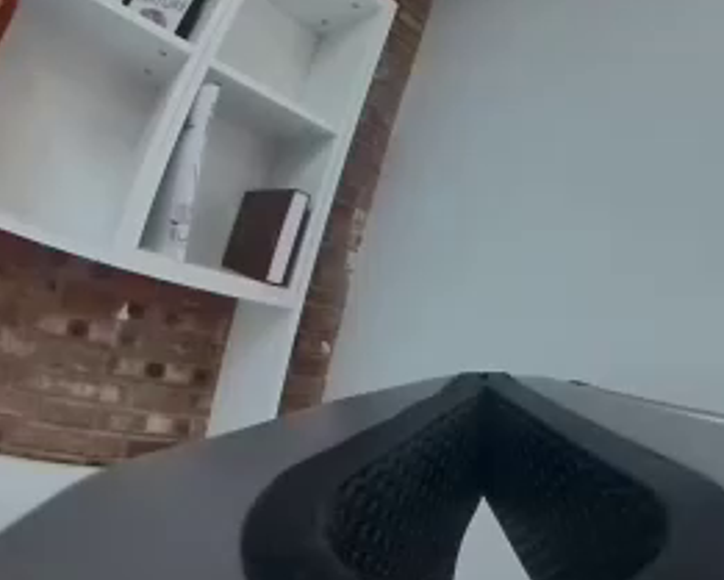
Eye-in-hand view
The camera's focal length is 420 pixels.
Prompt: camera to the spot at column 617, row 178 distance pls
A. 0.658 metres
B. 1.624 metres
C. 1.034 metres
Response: A. 0.658 metres

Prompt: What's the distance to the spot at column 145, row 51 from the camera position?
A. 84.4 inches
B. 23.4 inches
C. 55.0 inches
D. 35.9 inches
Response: B. 23.4 inches

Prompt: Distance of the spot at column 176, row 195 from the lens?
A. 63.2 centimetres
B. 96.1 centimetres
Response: A. 63.2 centimetres

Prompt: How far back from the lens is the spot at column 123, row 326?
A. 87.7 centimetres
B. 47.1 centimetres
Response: A. 87.7 centimetres

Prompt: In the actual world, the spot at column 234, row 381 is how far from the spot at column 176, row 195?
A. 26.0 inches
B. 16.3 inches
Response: B. 16.3 inches

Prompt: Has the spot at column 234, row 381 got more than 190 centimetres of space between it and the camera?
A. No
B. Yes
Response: A. No

